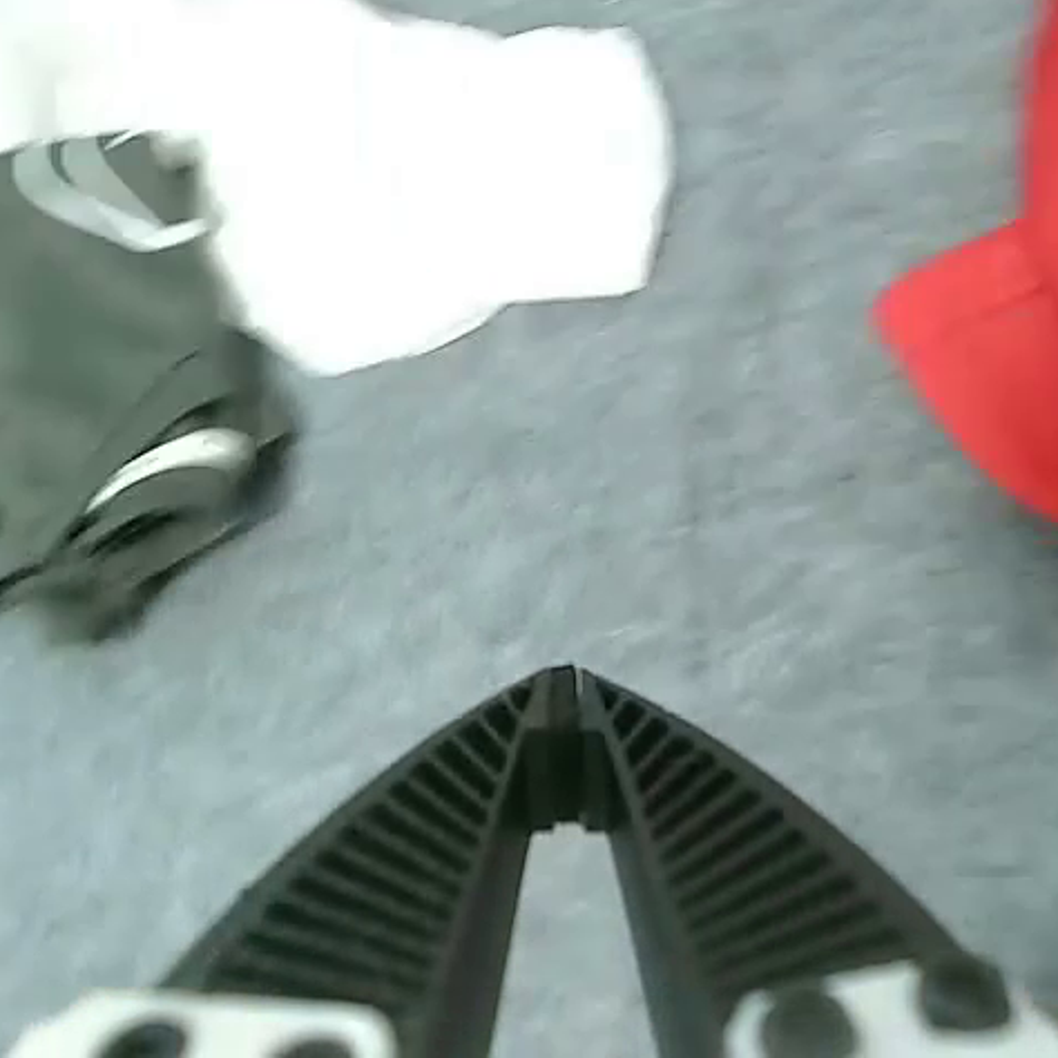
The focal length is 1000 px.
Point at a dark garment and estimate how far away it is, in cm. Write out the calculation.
Position in the image: (83, 411)
Endpoints: (115, 132), (123, 623)
Span in pixels = sqrt((123 - 115)^2 + (623 - 132)^2) = 491 px
Real span: about 18.1 cm
Depth = focal length * real span / span in pixels = 1000 * 18.1 / 491 = 36.9 cm
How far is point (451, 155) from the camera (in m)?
0.33
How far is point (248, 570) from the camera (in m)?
0.35
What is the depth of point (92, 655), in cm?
36.5
